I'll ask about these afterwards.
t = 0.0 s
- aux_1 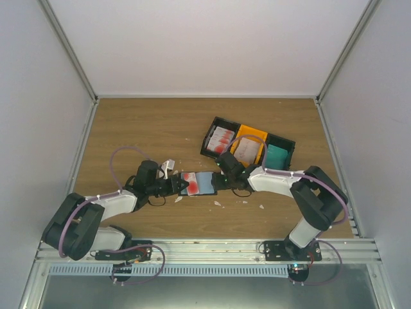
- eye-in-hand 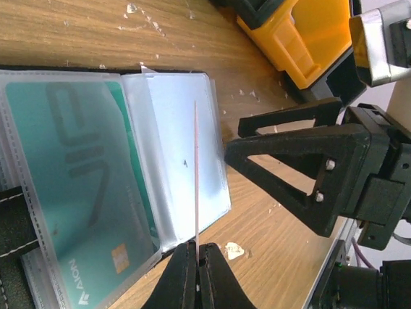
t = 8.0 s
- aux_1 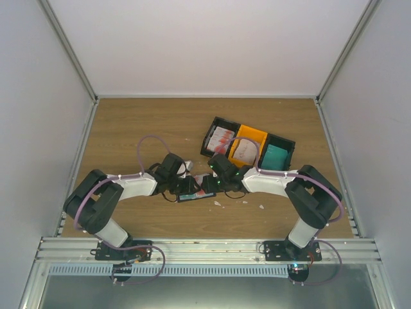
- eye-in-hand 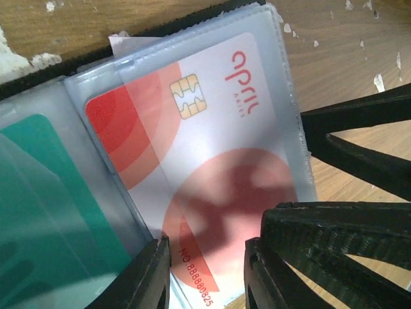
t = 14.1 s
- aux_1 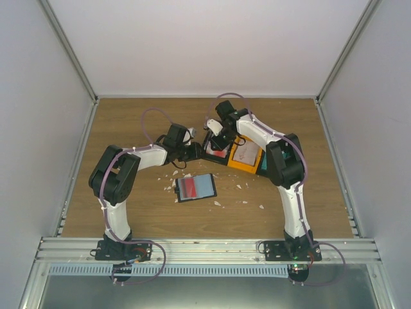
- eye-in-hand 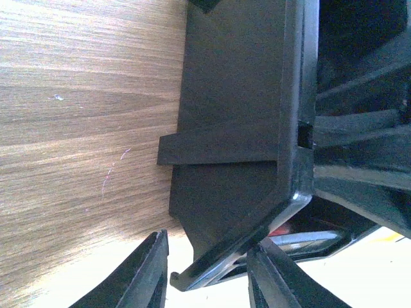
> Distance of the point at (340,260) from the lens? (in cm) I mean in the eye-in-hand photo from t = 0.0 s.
about 48.8 centimeters
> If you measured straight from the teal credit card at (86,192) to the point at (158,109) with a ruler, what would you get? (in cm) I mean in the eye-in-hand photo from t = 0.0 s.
about 6.2 centimeters
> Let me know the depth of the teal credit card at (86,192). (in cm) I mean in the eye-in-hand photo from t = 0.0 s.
about 10.9 centimeters
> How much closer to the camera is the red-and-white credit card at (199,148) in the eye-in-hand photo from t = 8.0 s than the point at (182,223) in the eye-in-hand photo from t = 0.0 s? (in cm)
6.9 centimeters
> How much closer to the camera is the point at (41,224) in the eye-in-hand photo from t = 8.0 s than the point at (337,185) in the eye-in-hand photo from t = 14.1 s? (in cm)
3.6 centimeters
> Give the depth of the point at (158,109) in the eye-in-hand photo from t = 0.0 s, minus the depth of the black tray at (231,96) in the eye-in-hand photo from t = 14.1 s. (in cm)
5.9 centimeters
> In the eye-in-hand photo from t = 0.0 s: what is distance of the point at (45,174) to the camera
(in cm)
about 9.6 centimeters
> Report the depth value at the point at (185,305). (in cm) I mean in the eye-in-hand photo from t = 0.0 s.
about 6.2 centimeters
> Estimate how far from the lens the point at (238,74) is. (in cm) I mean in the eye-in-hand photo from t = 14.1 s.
about 9.2 centimeters
